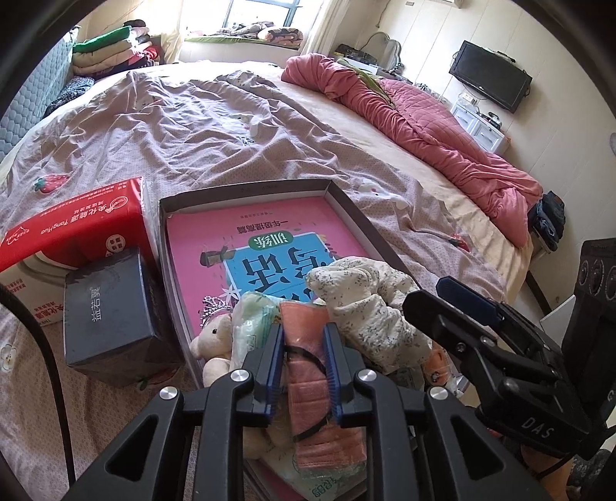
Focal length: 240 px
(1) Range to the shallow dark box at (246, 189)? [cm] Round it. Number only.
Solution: 26
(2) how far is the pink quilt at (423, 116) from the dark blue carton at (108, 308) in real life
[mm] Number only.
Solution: 1000
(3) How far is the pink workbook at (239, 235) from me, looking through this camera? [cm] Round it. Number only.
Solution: 24
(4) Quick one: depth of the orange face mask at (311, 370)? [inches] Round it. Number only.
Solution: 4
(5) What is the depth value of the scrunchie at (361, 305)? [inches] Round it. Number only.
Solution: 5
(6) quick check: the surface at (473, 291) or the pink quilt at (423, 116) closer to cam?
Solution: surface at (473, 291)
